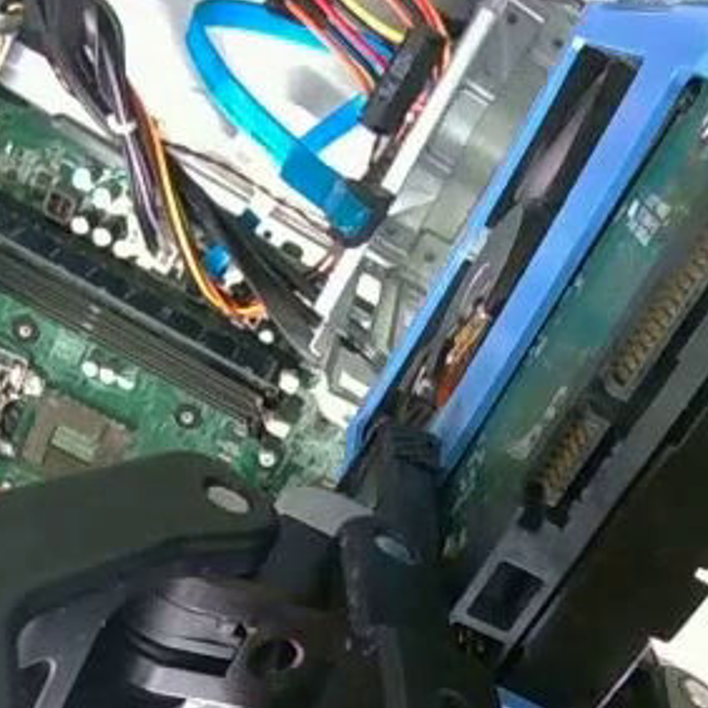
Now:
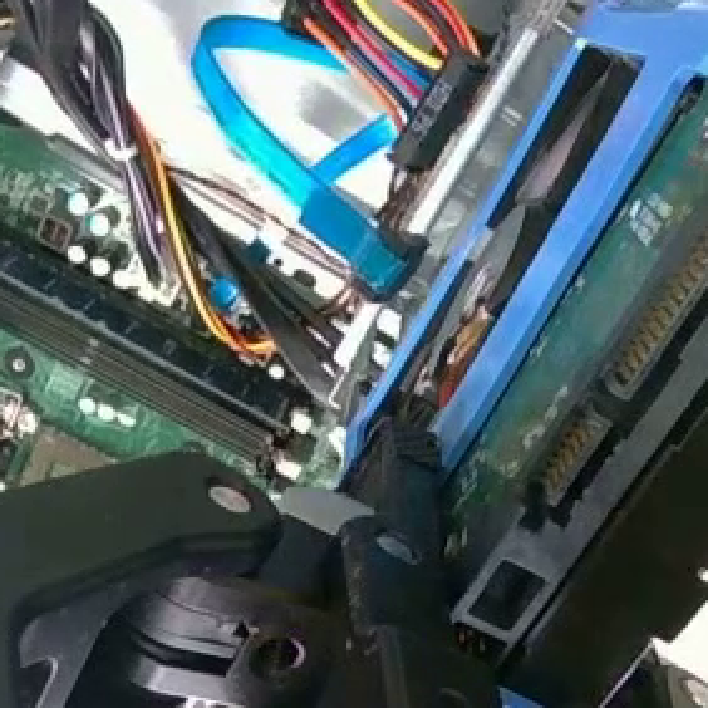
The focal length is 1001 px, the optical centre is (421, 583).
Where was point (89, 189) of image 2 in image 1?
[92, 165]
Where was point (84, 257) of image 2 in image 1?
[86, 228]
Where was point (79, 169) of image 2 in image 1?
[82, 147]
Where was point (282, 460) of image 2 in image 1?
[271, 420]
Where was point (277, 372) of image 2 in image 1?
[267, 337]
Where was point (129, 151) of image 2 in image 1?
[129, 126]
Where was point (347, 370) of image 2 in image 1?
[326, 321]
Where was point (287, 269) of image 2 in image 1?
[276, 241]
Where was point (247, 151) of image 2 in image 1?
[233, 115]
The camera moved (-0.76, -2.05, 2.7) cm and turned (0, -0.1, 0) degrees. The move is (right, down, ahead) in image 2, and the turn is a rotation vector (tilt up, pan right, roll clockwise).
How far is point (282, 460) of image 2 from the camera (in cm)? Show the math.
Same point in image 1: (271, 420)
Lens distortion: small
Corrected for the turn = (271, 420) rotated by (0, 0.1, 0) degrees = (273, 420)
Disparity in y = 420 − 460 = -40 px
Pixels from centre = 420 − 583 = -163 px
Depth = (focal length × move down − pixels from centre × move ahead) / disparity = (1001 × (-2.05) − (-163) × 2.7) / (-40) = (-2052.05 − (-440.1)) / (-40) = -1611.95 / (-40) = 40.3 cm
